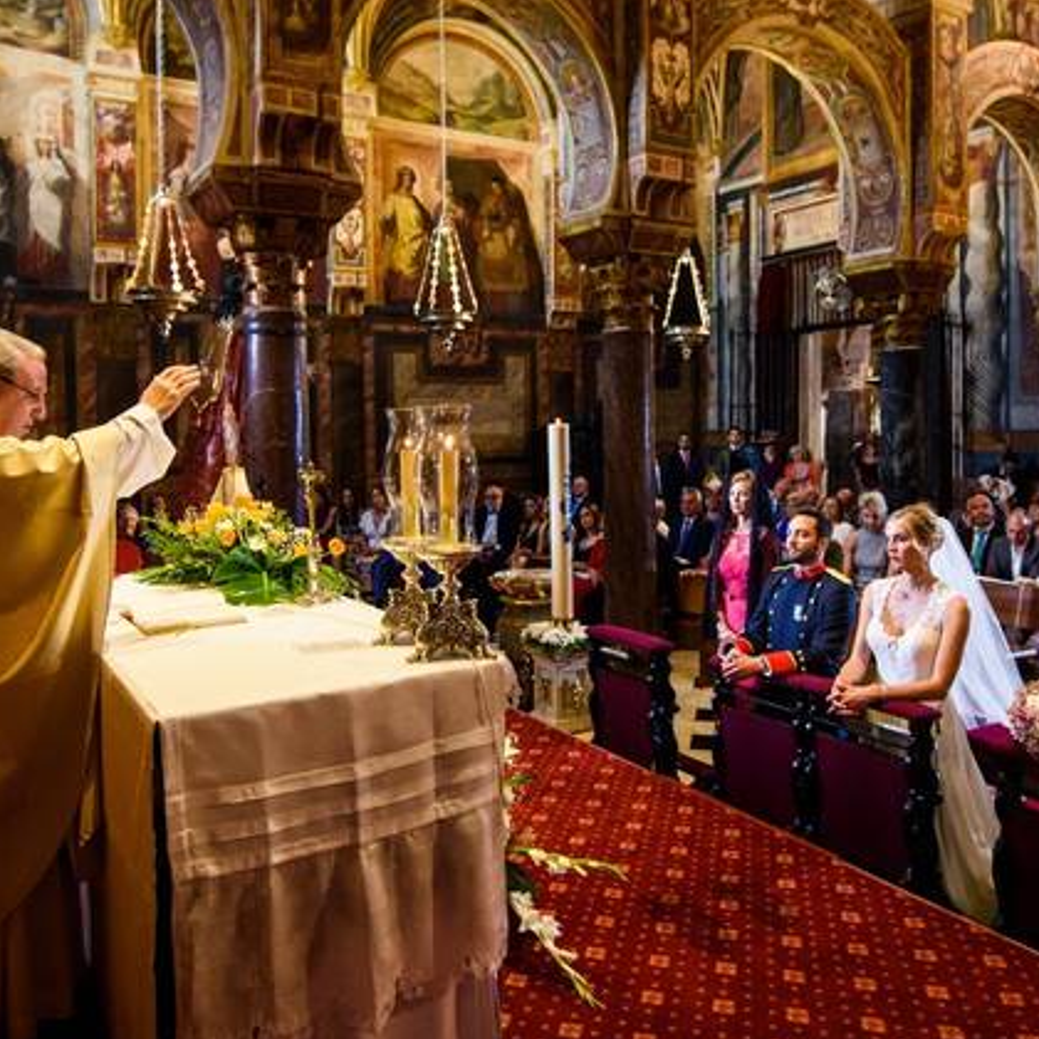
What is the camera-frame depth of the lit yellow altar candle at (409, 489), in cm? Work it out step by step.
Edges: (411, 438), (411, 542)
Real size across the line of sight ≈ 28.6 cm
Size in the image = 542 - 438 = 104 px
Focal length ≈ 1010 px
Distance = focal length * real size / size in the image = 1010 * 28.6 / 104 = 277.8 cm
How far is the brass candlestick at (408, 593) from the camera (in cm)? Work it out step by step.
Edges: (417, 541), (399, 646)
Real size across the line of sight ≈ 28.4 cm
Size in the image = sqrt((417 - 399)^2 + (646 - 541)^2) = 107 px
Distance = focal length * real size / size in the image = 1010 * 28.4 / 107 = 268.1 cm
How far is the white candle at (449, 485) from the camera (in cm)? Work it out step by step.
Edges: (450, 433), (445, 552)
Real size across the line of sight ≈ 32.3 cm
Size in the image = sqrt((450 - 445)^2 + (552 - 433)^2) = 119 px
Distance = focal length * real size / size in the image = 1010 * 32.3 / 119 = 274.1 cm
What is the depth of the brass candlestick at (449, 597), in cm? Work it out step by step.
Edges: (459, 545), (459, 660)
Real size across the line of sight ≈ 29.4 cm
Size in the image = 660 - 545 = 115 px
Distance = focal length * real size / size in the image = 1010 * 29.4 / 115 = 258.2 cm
